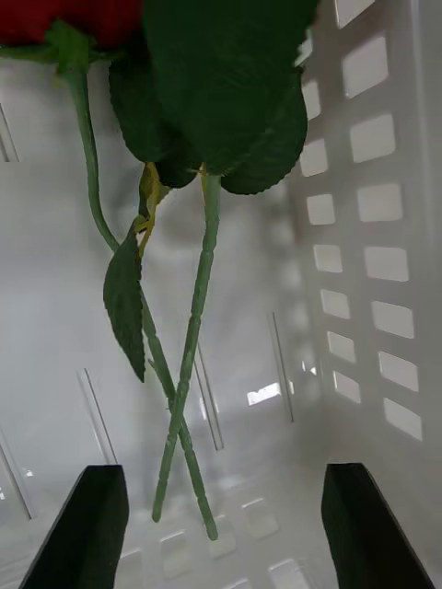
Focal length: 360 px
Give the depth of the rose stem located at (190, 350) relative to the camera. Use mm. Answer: 194 mm, roughly.
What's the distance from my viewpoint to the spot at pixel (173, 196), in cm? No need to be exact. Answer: It's about 18 cm away.
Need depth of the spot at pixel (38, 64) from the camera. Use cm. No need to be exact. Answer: 16 cm, roughly.
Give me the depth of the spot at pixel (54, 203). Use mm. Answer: 169 mm, roughly.
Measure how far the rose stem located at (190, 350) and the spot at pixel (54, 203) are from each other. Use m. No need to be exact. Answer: Close to 0.10 m.
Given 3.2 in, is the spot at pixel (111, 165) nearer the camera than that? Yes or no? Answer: no
